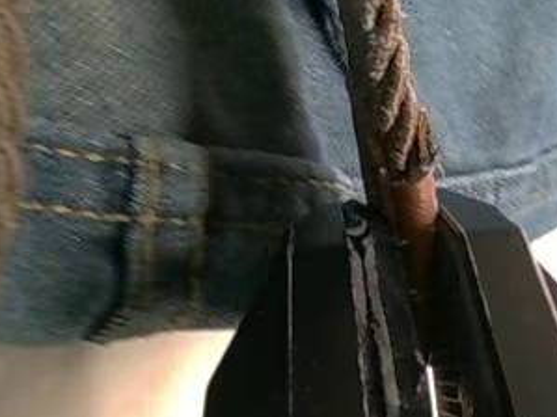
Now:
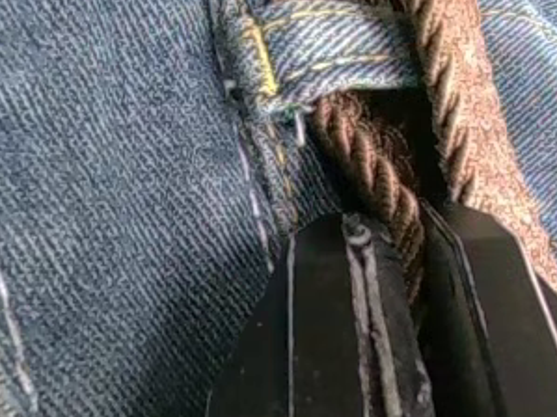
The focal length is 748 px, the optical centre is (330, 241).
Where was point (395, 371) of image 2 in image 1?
on the gripper
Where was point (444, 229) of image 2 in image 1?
on the gripper
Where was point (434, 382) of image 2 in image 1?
on the gripper
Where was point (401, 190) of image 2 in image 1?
moved
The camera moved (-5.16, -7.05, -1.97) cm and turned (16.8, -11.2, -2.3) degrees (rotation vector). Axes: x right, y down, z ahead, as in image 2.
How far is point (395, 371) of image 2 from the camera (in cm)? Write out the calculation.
Same point in image 1: it moves with the camera, so can't triangulate
Estimated depth ≈ 7.3 cm
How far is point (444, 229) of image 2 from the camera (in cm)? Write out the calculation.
Same point in image 1: it moves with the camera, so can't triangulate
Estimated depth ≈ 8.8 cm
